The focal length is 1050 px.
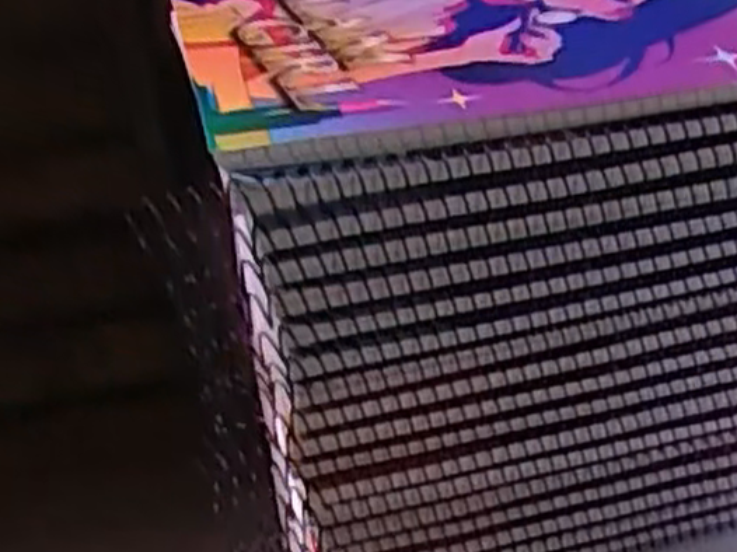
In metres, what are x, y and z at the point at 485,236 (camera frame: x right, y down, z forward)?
(0.037, -0.012, 0.325)

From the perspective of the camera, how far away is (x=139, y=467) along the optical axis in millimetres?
1552

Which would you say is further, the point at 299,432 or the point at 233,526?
the point at 233,526

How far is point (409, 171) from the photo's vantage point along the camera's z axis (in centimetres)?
30.8

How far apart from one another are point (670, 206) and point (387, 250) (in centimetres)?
9.5

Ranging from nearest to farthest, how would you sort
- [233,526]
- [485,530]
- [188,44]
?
[188,44], [485,530], [233,526]

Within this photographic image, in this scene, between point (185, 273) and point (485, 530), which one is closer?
point (485, 530)

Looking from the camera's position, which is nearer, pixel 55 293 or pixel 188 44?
pixel 188 44

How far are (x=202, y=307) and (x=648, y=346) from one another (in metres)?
1.184

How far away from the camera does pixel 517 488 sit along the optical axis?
1.289 ft

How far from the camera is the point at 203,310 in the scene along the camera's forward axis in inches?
59.27

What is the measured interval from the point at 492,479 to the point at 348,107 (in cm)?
15.2

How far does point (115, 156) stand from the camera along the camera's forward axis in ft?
4.516

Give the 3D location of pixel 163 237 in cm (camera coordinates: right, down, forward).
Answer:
(-26.3, -4.7, 145.7)

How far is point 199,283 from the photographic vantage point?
1489 millimetres

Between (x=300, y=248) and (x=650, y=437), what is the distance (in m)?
0.167

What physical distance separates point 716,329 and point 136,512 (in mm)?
1276

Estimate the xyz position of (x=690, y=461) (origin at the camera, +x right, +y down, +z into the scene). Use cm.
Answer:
(12.9, 7.5, 40.5)

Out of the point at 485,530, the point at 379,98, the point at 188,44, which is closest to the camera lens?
the point at 379,98

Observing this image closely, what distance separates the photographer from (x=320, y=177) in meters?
0.302

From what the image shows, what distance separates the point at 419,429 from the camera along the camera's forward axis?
1.196 feet

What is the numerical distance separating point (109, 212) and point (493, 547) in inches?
44.22

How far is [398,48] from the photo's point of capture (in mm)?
349
